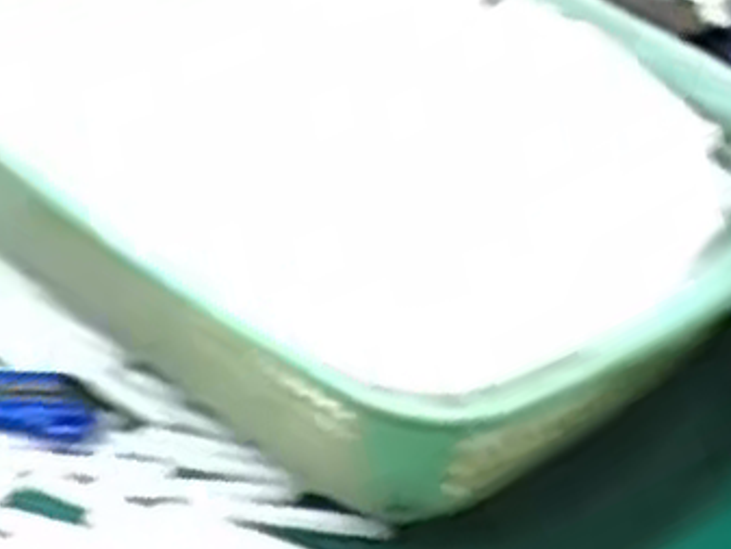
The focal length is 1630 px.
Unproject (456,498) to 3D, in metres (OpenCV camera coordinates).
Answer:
(0.026, 0.063, 0.464)

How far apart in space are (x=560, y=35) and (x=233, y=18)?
0.115 meters

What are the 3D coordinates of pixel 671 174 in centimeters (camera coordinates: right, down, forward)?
(10.0, -3.2, 54.6)

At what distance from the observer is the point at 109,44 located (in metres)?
0.565

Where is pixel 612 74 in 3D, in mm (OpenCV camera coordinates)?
(85, -69, 577)

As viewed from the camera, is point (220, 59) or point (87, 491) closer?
point (87, 491)

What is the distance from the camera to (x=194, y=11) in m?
0.577

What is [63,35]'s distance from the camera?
1.842ft

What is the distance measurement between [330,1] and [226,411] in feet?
0.524

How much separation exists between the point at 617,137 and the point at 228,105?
0.434 ft

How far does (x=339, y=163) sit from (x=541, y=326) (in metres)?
0.094

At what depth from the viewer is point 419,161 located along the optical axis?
55.6 cm

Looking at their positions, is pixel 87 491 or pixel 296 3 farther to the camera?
pixel 296 3

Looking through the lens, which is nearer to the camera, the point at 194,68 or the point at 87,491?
the point at 87,491

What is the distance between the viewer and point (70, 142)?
550 mm

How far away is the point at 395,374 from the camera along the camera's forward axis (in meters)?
0.523

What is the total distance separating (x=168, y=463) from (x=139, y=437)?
0.044ft

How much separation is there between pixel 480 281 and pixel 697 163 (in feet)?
0.278

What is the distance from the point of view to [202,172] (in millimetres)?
552

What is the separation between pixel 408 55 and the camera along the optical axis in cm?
57.3

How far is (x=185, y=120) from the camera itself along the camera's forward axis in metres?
0.560
